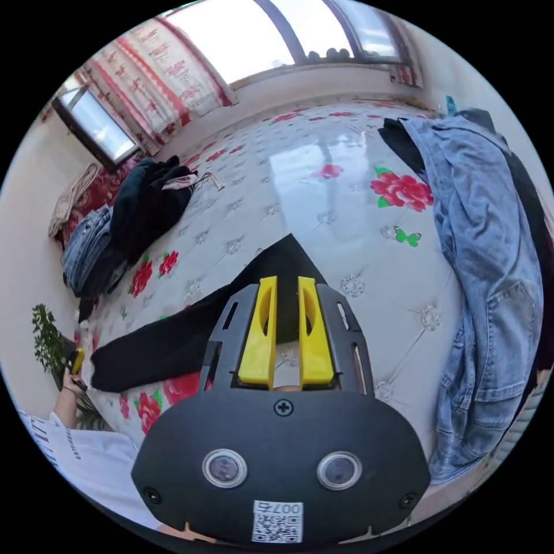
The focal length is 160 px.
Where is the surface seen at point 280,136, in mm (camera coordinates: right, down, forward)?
(17, -735, 624)

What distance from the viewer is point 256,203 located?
0.404 meters

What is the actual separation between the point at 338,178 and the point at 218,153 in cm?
93.1

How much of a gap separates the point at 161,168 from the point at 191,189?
7.75 inches

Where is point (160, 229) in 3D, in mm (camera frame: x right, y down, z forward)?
(-466, -208, 529)

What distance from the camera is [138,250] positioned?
540mm

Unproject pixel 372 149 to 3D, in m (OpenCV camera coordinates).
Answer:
(0.322, -0.448, 0.379)

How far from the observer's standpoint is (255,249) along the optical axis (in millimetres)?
330

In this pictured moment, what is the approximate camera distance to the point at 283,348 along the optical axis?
0.228 metres

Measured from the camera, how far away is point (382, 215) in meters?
0.267

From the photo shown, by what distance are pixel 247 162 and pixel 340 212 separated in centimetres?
51.4

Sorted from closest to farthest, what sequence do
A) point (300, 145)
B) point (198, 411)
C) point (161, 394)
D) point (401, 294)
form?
point (198, 411) < point (401, 294) < point (161, 394) < point (300, 145)

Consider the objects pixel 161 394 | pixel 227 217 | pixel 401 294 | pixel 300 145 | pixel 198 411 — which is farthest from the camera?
pixel 300 145

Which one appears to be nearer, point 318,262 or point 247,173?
point 318,262

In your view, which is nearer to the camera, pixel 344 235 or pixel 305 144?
pixel 344 235

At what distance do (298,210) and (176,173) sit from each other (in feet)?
1.759

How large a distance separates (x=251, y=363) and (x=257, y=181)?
0.536 metres

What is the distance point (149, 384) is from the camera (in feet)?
0.909

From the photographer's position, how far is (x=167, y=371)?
26.2cm

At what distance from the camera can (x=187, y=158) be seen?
1173 mm

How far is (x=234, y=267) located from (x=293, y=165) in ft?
1.280

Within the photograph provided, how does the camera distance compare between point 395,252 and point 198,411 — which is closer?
point 198,411

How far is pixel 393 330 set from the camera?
18.6 cm
